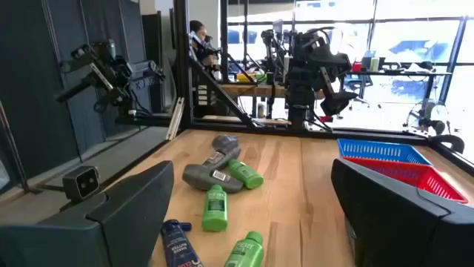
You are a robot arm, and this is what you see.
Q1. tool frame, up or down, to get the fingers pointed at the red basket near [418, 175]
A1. down

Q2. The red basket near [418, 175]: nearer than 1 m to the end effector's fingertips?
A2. yes

